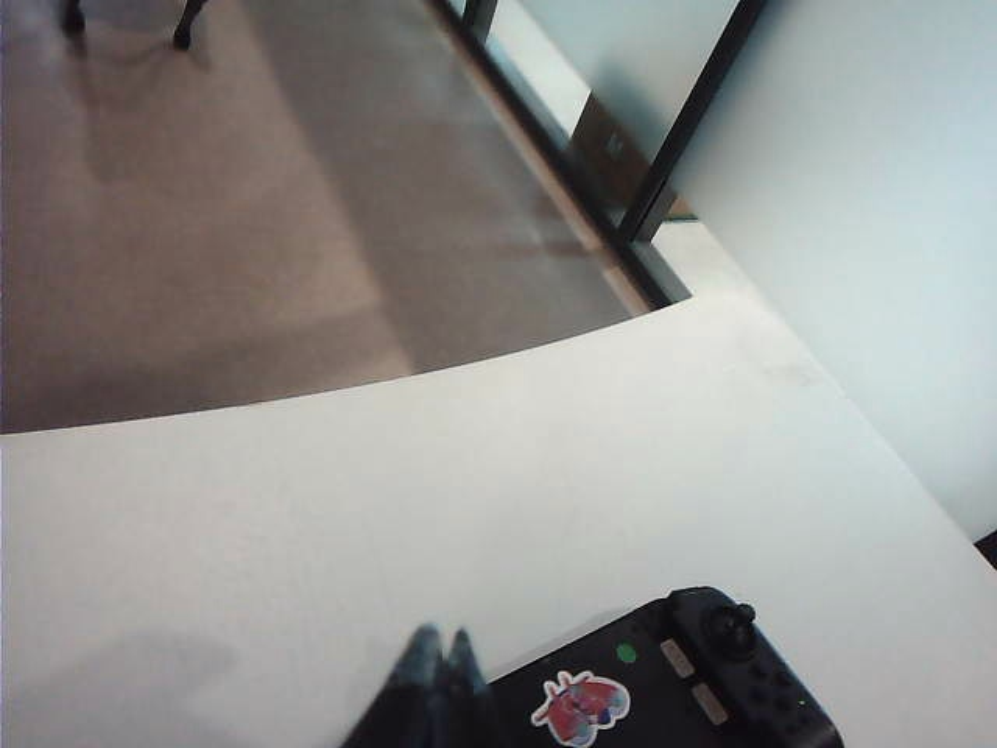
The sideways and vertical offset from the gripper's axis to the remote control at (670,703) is 8.7 cm to the right and 23.7 cm down.
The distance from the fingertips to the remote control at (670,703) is 30.4 cm.
